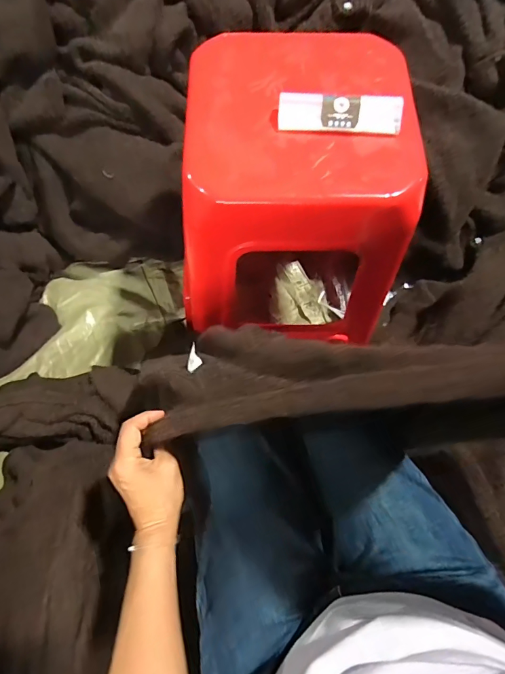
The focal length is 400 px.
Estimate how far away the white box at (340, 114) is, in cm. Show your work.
Endpoints: (277, 111), (402, 116)
Real span ≈ 15.8 cm
Span in the image = √((402 − 277)² + (116 − 111)²) = 125 px
Depth = focal length × real span ÷ span in the image = 400 × 15.8 ÷ 125 = 50.6 cm
